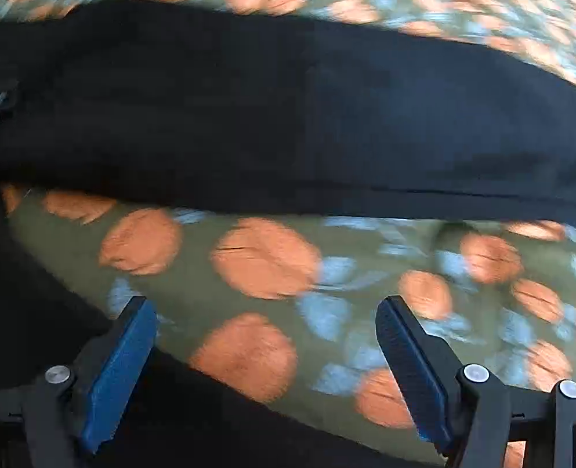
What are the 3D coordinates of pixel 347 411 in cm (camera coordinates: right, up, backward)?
(2.5, -7.3, -13.3)

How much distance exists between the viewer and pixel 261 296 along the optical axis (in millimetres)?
156

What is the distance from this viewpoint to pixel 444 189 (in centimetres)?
19.3

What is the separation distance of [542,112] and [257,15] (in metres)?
0.27

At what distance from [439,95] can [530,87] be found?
118 millimetres

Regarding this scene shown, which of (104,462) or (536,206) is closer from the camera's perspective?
(104,462)

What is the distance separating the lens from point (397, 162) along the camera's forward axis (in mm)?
198

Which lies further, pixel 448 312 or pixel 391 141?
pixel 391 141

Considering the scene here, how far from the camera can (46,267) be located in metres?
0.14

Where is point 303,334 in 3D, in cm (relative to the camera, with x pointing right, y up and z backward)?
(0.7, -4.3, -14.9)

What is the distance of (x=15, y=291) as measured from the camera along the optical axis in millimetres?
130

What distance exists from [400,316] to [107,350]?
0.08 metres

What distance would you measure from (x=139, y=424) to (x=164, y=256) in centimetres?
7.8

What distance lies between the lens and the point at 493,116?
0.23 meters

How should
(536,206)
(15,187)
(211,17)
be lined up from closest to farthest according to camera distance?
1. (15,187)
2. (536,206)
3. (211,17)

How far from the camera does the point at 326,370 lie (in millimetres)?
142

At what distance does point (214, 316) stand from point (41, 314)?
80 millimetres

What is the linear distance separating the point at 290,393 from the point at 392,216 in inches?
4.07

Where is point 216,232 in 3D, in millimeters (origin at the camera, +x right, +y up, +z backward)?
(-34, 0, -168)

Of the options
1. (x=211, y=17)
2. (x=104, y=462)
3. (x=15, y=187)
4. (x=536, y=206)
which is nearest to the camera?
(x=104, y=462)

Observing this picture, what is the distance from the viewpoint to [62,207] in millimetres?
160

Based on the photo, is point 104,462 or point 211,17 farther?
point 211,17

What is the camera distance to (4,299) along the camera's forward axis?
0.13 m
